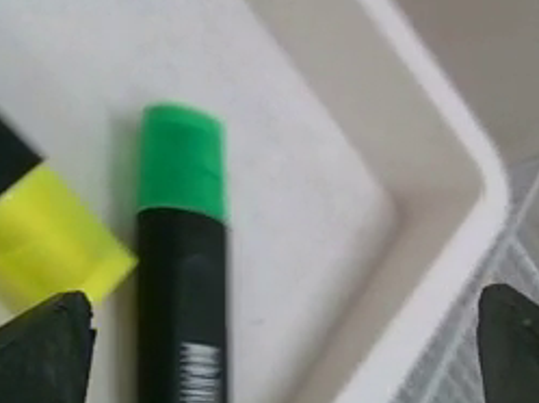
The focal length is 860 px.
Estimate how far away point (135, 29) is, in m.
0.259
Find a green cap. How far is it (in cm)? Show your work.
Pixel: (182, 139)
Opposite edges: (141, 162), (221, 162)
Span in pixels = 221 - 141 = 80 px
Real span ≈ 2.2 cm
Depth = focal length * real span / span in pixels = 860 * 2.2 / 80 = 23.7 cm
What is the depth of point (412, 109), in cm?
30.0
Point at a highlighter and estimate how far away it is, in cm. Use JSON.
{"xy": [33, 241], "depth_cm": 18.8}
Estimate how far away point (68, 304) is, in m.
0.139
